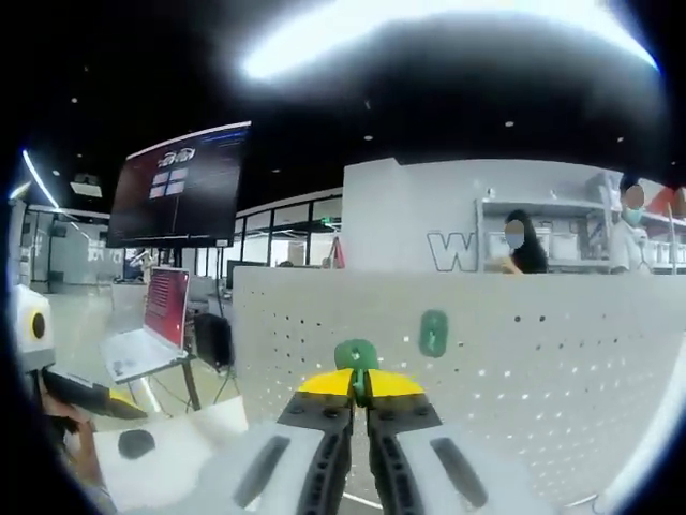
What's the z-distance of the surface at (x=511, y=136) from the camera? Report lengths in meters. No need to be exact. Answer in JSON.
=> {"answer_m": 1.81}
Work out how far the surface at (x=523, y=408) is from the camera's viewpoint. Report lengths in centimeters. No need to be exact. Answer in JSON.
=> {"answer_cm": 14}
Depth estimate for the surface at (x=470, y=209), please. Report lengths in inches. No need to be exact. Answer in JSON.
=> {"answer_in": 95}
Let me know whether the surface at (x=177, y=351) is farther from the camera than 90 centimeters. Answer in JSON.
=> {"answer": false}
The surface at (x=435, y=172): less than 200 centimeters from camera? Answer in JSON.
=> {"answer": false}
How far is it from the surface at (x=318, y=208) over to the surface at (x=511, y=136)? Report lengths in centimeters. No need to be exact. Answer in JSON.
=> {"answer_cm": 339}
